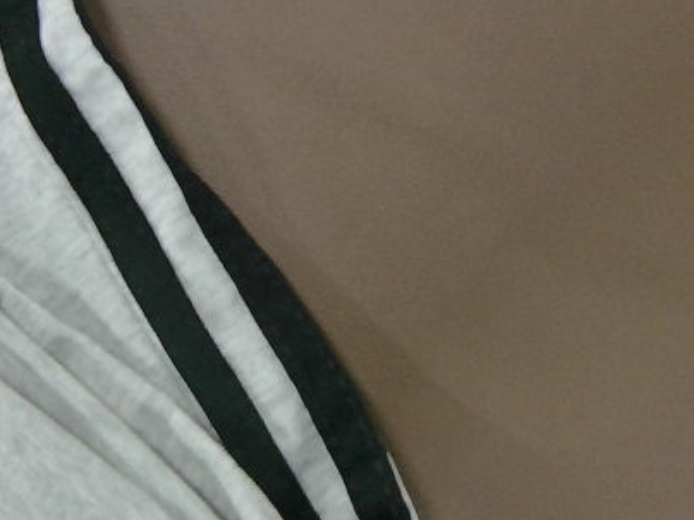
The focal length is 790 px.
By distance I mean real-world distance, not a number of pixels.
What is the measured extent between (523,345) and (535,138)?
4.5 cm

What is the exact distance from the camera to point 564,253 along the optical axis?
0.572 feet

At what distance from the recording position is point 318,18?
0.568 ft

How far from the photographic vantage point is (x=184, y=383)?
0.576 ft

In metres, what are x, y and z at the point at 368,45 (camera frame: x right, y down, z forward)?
(0.005, -0.047, 0.173)

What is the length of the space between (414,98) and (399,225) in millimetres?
28

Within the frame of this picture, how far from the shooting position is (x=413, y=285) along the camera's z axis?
0.175 m

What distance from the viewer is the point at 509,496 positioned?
17.7 centimetres

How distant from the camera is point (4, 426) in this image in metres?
0.175

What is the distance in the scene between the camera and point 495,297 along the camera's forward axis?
0.175 m

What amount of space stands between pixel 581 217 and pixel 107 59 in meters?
0.108

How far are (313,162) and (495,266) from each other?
0.045 m

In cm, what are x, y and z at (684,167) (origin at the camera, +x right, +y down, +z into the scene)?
(7.0, -1.9, 17.3)

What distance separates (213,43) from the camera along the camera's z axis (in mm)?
174

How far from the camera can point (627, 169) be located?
17.3 cm

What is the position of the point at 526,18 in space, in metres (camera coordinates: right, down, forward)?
(0.038, -0.052, 0.172)

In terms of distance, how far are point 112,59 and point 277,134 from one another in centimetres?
4.0

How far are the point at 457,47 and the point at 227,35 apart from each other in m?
0.050
